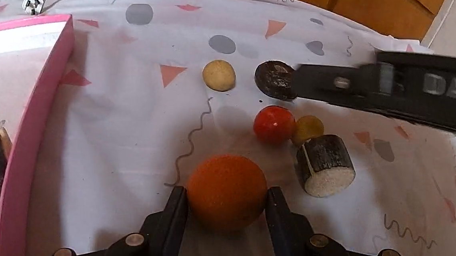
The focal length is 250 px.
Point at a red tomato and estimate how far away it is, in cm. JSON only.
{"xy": [275, 123], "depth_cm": 16.2}
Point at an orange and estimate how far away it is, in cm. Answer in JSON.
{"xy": [228, 186], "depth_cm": 10.6}
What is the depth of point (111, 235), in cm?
9.8
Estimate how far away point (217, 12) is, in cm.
25.9
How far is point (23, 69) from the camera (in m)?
0.15
